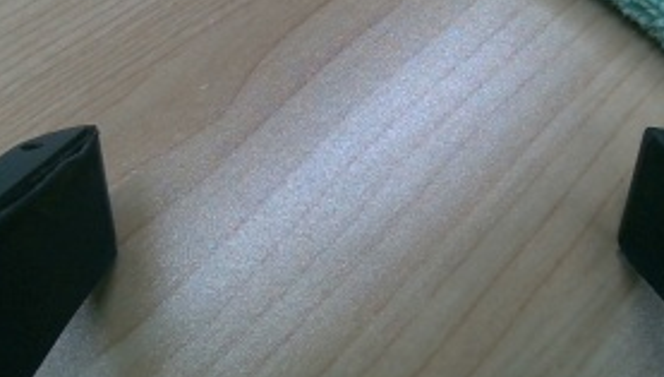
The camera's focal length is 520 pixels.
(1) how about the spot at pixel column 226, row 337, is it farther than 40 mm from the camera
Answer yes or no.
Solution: Yes
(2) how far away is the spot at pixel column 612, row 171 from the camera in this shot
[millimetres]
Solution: Approx. 101 mm
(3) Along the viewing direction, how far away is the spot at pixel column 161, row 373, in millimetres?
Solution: Approx. 88 mm
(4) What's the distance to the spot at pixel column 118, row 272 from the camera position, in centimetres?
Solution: Approx. 9.3 cm
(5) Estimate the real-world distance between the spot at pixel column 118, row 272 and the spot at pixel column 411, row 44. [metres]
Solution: Approx. 0.074 m
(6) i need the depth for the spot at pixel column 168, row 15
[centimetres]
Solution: Approx. 11.1 cm
